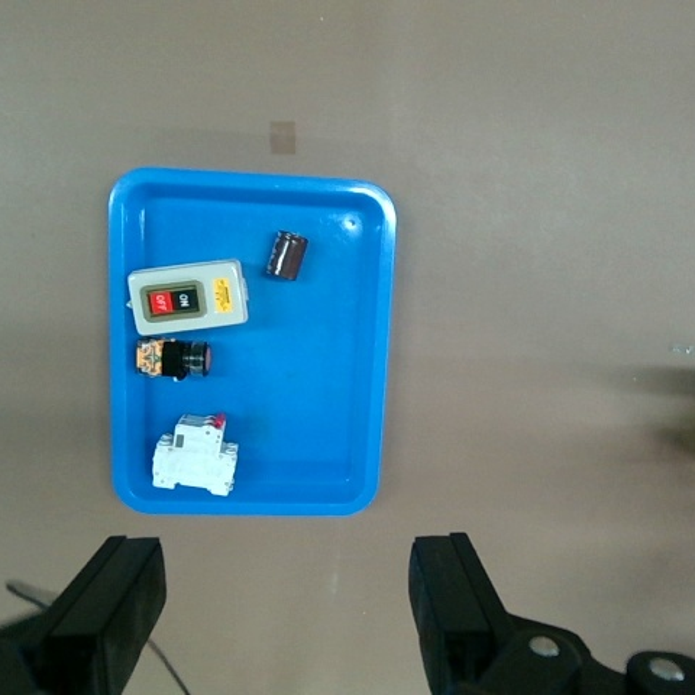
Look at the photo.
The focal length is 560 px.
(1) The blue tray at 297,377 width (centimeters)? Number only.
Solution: 26.2
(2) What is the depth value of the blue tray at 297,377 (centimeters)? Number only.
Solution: 57.4
